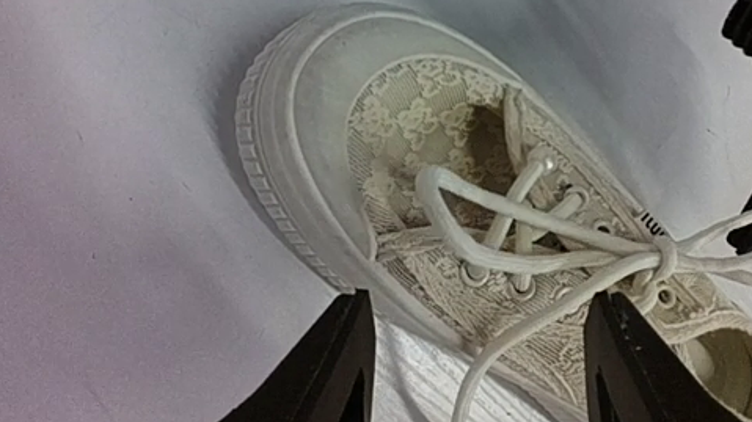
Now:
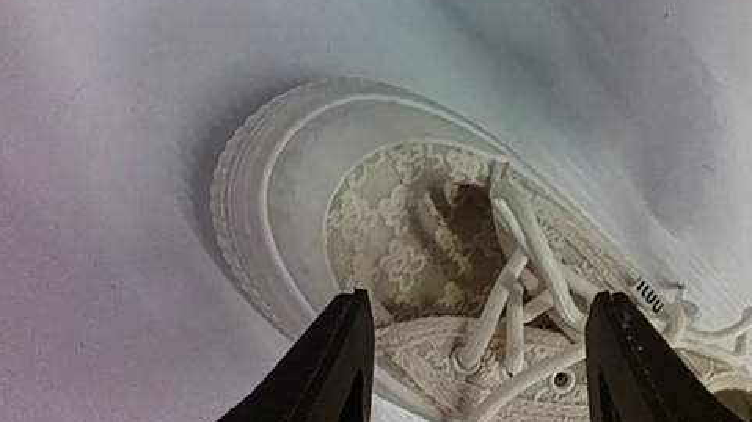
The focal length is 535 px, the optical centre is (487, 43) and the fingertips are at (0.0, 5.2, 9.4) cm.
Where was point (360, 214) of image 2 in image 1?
[380, 120]
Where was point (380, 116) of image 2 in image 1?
[404, 32]
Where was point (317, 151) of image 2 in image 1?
[344, 57]
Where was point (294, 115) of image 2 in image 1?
[323, 25]
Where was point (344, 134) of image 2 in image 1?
[370, 44]
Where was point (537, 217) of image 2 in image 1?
[547, 142]
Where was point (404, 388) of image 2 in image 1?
[413, 298]
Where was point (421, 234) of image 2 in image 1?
[436, 152]
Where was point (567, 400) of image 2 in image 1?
[572, 321]
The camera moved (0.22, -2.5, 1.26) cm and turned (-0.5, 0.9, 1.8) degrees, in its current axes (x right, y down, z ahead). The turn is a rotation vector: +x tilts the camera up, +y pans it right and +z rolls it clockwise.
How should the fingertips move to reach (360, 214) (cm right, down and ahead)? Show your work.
Match in image 1: (380, 120)
Lens distortion: too large to triangulate
Depth by eye ≈ 14.0 cm
Right of the camera ≈ -3.5 cm
Down from the camera ≈ 4.7 cm
Offset = (right, down, depth) - fingertips = (-3.5, 4.7, 14.0) - (0.0, 5.2, 9.4) = (-3.5, -0.5, 4.6) cm
Would closing now pinch that exact spot? no
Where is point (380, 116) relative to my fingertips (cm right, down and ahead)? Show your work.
Match in image 1: (404, 32)
Lens distortion: small
With the camera's turn undone = (404, 32) rotated by (0.5, -0.9, -1.8) degrees = (395, 30)
Parallax in y = 30 - 116 = -86 px
Pixels from centre = 30 - 43 = -13 px
Depth = (focal length × move down - pixels from centre × move ahead) / parallax = (535 × (-2.5) - (-13) × 1.26) / (-86) = (-1337.5 - (-16.38)) / (-86) = -1321.12 / (-86) = 15.4 cm
Right of the camera = (x - centre x) × depth / focal length = (380 - 487) × 15.4 / 535 = -3.1 cm
Down from the camera = (y - centre y) × depth / focal length = (116 - 43) × 15.4 / 535 = 2.1 cm
Offset = (right, down, depth) - fingertips = (-3.1, 2.1, 15.4) - (0.0, 5.2, 9.4) = (-3.1, -3.1, 6.0) cm
Would closing now pinch that exact spot? no
